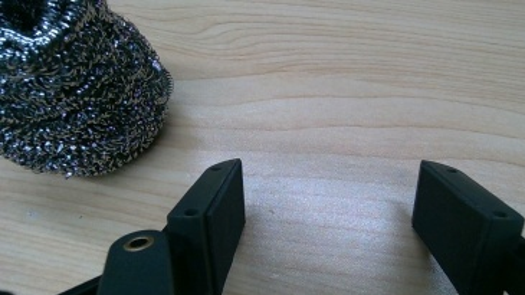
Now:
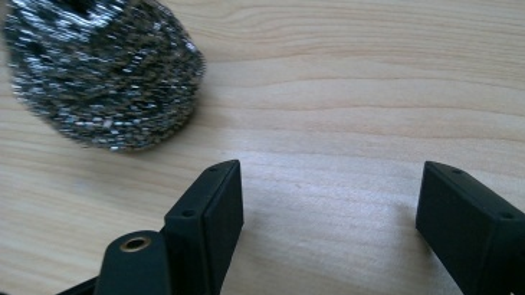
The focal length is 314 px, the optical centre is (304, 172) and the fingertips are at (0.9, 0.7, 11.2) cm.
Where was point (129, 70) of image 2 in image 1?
[82, 91]
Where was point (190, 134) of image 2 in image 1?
[157, 156]
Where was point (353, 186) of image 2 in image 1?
[341, 199]
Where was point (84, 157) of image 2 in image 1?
[36, 183]
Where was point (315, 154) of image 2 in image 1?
[290, 177]
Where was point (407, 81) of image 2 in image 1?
[386, 100]
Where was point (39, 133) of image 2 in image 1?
out of view
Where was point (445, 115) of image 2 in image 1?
[424, 135]
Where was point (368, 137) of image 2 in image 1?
[346, 158]
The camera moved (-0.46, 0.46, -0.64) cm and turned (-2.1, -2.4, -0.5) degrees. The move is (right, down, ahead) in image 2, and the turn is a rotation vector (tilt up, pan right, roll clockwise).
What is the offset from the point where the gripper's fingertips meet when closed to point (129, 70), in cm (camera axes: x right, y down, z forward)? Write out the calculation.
Same point in image 1: (82, 91)
Lens distortion: small
With the camera's turn undone = (82, 91) rotated by (2.1, 2.4, 0.5) degrees = (100, 79)
Shift in x = 100 - 129 = -29 px
Pixels from centre = 100 - 304 = -204 px
Depth = (focal length * move right - pixels from centre * move ahead) / shift = (314 * (-0.46) - (-204) * (-0.64)) / (-29) = (-144.44 - 130.56) / (-29) = -275 / (-29) = 9.5 cm
Right of the camera = (x - centre x) * depth / focal length = (129 - 304) * 9.5 / 314 = -5.3 cm
Down from the camera = (y - centre y) * depth / focal length = (70 - 172) * 9.5 / 314 = -3.1 cm
From the fingertips = (right, down, depth) - fingertips = (-5.3, -3.1, 9.5) - (0.9, 0.7, 11.2) = (-6.2, -3.8, -1.7) cm
Between the fingers? no
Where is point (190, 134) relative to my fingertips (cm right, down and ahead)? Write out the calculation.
Same point in image 1: (157, 156)
Lens distortion: small
With the camera's turn undone = (157, 156) rotated by (2.1, 2.4, 0.5) degrees = (173, 144)
Shift in x = 173 - 190 = -17 px
Pixels from centre = 173 - 304 = -131 px
Depth = (focal length * move right - pixels from centre * move ahead) / shift = (314 * (-0.46) - (-131) * (-0.64)) / (-17) = (-144.44 - 83.84) / (-17) = -228.28 / (-17) = 13.4 cm
Right of the camera = (x - centre x) * depth / focal length = (190 - 304) * 13.4 / 314 = -4.9 cm
Down from the camera = (y - centre y) * depth / focal length = (134 - 172) * 13.4 / 314 = -1.6 cm
From the fingertips = (right, down, depth) - fingertips = (-4.9, -1.6, 13.4) - (0.9, 0.7, 11.2) = (-5.8, -2.3, 2.2) cm
Between the fingers? no
